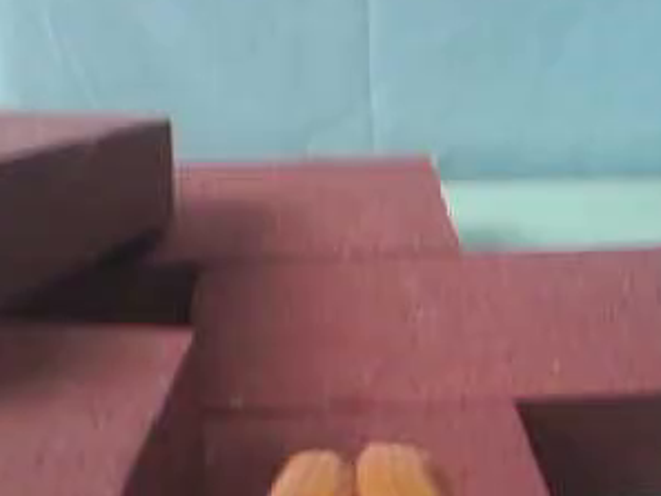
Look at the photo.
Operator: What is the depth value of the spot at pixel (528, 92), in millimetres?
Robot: 699 mm
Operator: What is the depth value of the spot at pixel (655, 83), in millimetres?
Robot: 696 mm
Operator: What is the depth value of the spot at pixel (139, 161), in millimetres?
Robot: 485 mm
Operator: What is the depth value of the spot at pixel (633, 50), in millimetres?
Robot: 687 mm
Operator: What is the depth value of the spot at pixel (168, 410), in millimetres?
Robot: 324 mm
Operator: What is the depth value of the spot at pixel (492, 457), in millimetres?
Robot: 376 mm
